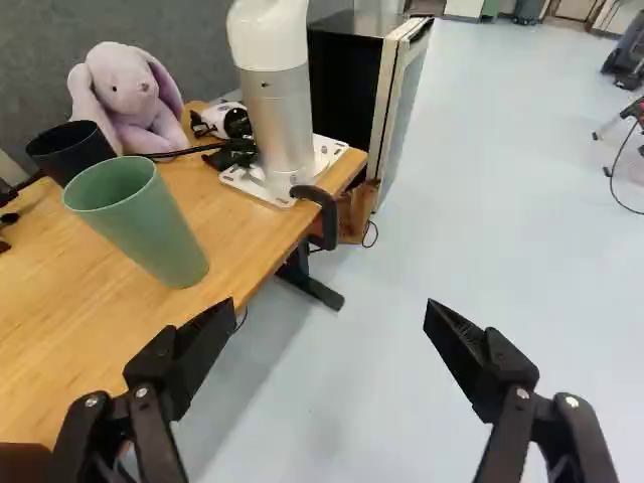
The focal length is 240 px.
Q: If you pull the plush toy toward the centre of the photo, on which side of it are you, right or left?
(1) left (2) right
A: 2
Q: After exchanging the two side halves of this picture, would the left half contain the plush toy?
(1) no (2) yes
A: 1
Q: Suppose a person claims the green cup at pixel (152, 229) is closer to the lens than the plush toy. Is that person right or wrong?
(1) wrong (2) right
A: 2
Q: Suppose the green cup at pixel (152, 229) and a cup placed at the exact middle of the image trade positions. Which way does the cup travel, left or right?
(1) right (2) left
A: 2
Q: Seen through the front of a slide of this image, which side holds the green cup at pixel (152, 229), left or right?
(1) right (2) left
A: 2
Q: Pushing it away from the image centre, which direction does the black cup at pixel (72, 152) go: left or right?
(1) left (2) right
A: 1
